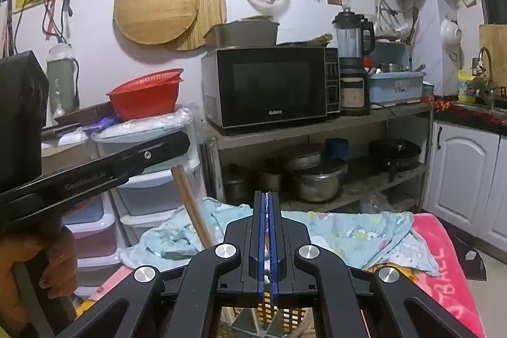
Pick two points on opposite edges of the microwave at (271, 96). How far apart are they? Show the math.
Physical span ~ 26.1 cm
Endpoints: (268, 47), (273, 124)
Span in pixels = sqrt((273 - 268)**2 + (124 - 47)**2) = 77 px
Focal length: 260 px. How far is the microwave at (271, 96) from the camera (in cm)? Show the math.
Depth = focal length * physical span / span in pixels = 260 * 26.1 / 77 = 88.1 cm
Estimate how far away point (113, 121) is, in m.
0.766
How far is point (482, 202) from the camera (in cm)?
95.4
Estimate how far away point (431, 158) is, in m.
1.270
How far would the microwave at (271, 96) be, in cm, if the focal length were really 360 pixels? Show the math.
Depth = focal length * physical span / span in pixels = 360 * 26.1 / 77 = 122.0 cm
